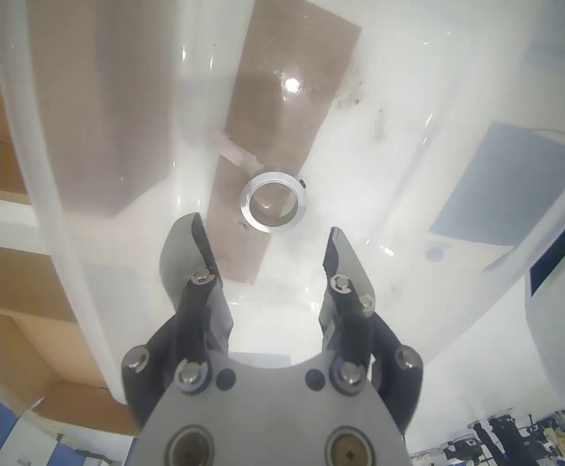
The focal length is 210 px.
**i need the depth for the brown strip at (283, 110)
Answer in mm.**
About 139 mm.

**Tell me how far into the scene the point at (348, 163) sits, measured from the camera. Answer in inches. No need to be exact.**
About 6 in.

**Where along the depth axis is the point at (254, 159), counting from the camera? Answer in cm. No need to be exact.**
About 16 cm.

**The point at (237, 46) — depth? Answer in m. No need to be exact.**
About 0.12 m.

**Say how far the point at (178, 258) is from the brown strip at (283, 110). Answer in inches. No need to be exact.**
About 4 in.

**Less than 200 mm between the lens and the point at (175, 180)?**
Yes.

